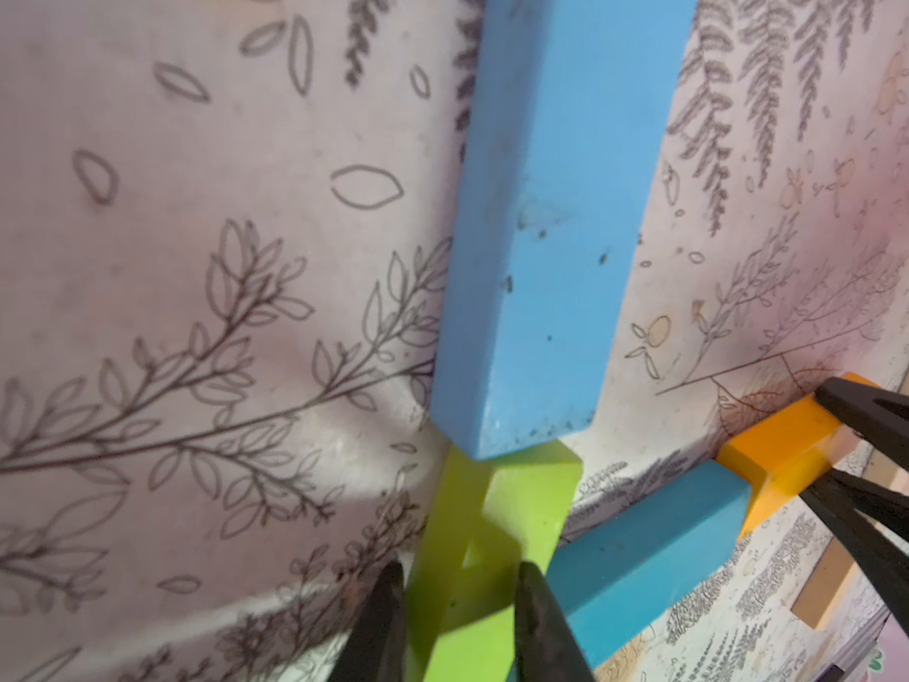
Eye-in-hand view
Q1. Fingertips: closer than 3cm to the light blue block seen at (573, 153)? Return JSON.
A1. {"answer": false}

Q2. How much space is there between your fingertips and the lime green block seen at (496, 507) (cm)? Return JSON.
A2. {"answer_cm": 2}

